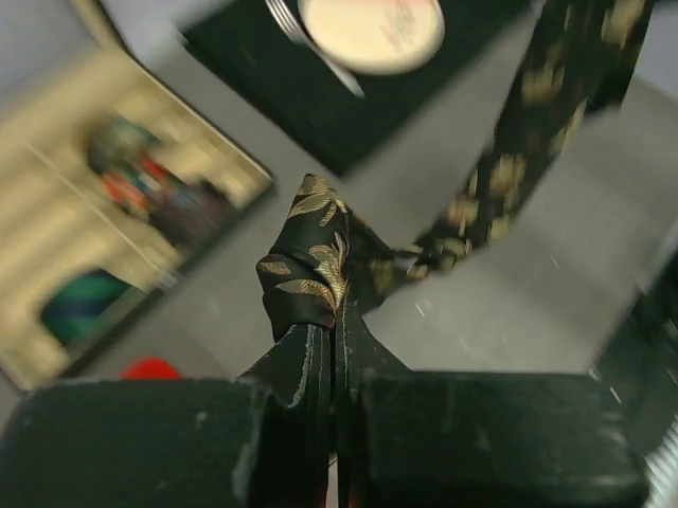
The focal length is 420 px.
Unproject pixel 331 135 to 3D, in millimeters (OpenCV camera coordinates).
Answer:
(-13, -173, 597)

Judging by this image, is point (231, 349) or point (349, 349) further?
point (231, 349)

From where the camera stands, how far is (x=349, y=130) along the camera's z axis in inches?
23.65

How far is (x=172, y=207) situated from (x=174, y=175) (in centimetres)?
4.9

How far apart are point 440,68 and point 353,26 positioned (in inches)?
6.14

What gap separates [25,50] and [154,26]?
159mm

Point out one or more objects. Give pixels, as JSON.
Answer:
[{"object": "tie", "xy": [307, 265]}]

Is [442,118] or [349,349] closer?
[349,349]

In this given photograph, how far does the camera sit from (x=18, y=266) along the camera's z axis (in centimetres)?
50.1

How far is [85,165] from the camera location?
1.792 feet

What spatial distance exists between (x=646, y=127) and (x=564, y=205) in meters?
0.21

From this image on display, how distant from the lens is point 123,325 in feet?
1.55

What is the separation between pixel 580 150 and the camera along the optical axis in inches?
23.94

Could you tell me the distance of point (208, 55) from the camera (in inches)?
25.13

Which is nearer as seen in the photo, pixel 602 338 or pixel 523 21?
pixel 602 338

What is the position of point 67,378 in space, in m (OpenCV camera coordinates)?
(-0.300, 0.135, 0.453)

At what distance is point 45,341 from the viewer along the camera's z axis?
0.46 m

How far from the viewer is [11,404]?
46.0 cm
